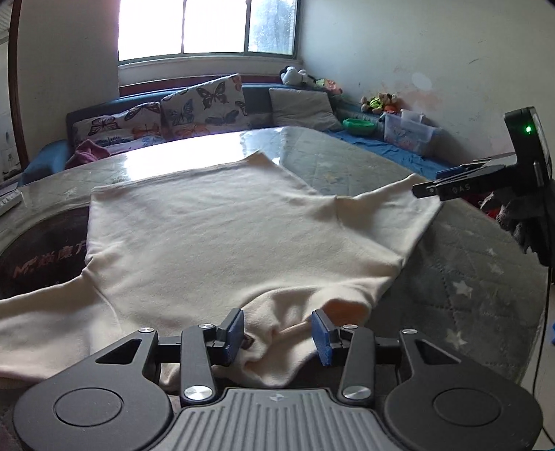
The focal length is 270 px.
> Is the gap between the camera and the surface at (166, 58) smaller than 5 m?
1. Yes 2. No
1
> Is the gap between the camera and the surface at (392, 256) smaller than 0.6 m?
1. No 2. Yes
2
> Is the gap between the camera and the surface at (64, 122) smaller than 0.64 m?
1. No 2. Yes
1
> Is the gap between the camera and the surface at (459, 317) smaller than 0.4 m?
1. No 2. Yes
2
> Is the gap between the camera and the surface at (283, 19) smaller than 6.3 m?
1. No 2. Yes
2
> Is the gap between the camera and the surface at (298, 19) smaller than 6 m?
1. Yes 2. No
1
